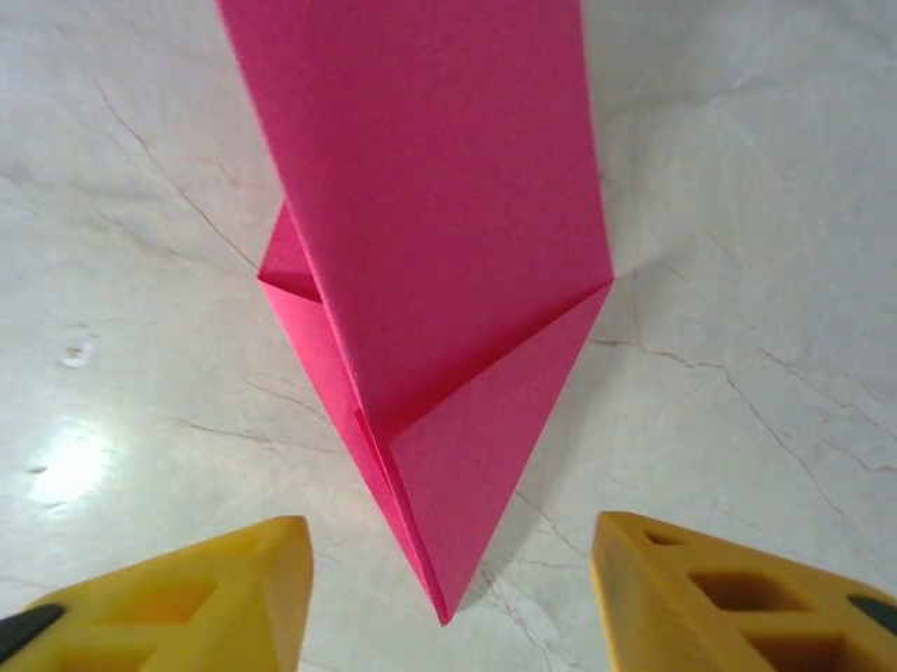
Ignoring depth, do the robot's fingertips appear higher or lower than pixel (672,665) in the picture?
higher
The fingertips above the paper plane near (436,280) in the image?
no
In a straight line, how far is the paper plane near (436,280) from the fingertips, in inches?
2.5 inches
